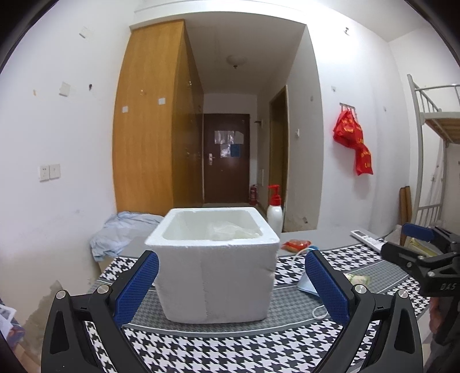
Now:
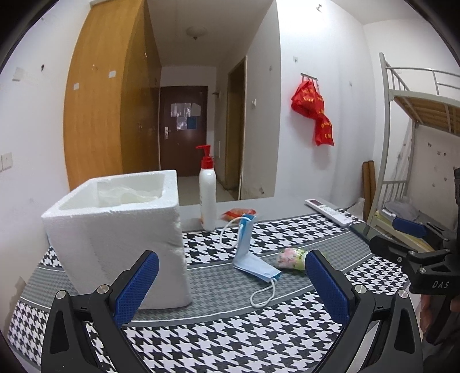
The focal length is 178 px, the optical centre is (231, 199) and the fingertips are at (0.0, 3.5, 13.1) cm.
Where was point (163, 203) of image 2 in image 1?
[269, 239]
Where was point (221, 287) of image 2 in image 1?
[289, 304]
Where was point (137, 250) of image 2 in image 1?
[241, 275]
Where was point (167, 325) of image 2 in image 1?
[247, 335]
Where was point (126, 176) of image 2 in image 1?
[211, 210]
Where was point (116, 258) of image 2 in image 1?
[220, 282]
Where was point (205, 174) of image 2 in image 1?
[274, 210]
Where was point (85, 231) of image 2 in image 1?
[199, 259]
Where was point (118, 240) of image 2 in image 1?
[228, 267]
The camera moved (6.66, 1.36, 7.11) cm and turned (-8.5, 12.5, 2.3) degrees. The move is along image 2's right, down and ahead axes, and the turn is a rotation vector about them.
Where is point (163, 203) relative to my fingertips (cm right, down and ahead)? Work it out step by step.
Match in image 1: (269, 239)
Lens distortion: too large to triangulate
Depth by eye ≈ 16.3 cm
Right of the camera ≈ -6.6 cm
Down from the camera ≈ 0.4 cm
From the fingertips = (right, down, depth) - fingertips = (-6.6, 0.4, 16.3) - (0.0, 3.5, 13.1) = (-6.6, -3.1, 3.2) cm
Between the fingers? no
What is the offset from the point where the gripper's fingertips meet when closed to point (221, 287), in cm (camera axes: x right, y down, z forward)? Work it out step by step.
Match in image 1: (289, 304)
Lens distortion: too large to triangulate
Depth by eye ≈ 25.8 cm
Right of the camera ≈ -1.6 cm
Down from the camera ≈ 14.0 cm
From the fingertips = (right, down, depth) - fingertips = (-1.6, 14.0, 25.8) - (0.0, 3.5, 13.1) = (-1.6, 10.5, 12.7) cm
Between the fingers? no
